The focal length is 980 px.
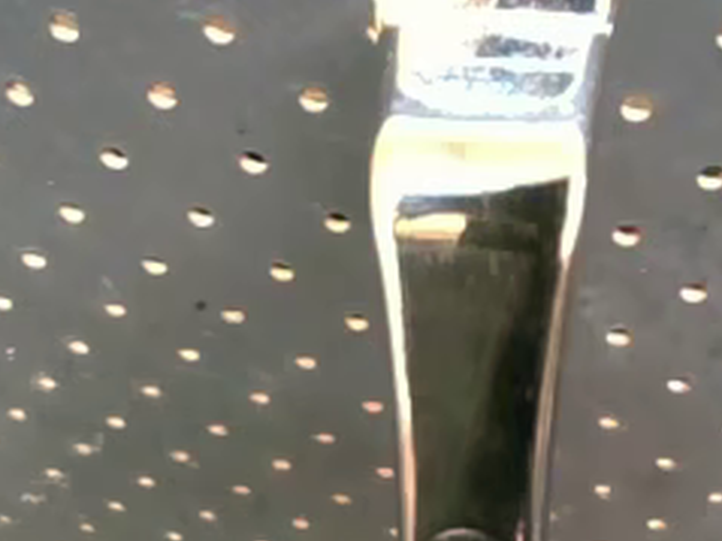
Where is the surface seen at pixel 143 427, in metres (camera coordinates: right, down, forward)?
(-0.051, 0.038, 0.238)

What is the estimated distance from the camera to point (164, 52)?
16.2 centimetres

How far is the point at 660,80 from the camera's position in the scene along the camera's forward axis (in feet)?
0.48

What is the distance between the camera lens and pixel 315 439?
0.746 ft

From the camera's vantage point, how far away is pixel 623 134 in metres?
0.15

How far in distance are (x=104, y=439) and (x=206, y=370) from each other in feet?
0.15

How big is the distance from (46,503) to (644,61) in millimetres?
204

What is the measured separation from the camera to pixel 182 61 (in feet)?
0.53

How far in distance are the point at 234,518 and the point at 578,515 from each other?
0.09 m

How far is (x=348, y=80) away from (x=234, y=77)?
0.02m

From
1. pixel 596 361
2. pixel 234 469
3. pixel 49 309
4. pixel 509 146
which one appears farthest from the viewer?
pixel 234 469

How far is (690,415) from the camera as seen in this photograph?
19.6cm

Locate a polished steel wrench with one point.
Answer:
(472, 246)

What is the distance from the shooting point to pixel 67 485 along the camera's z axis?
264 millimetres

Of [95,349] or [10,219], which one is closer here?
[10,219]

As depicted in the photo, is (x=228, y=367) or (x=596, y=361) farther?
(x=228, y=367)

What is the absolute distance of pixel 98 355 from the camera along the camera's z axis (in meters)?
0.22

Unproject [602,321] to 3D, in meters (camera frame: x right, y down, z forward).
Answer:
(0.046, 0.010, 0.183)
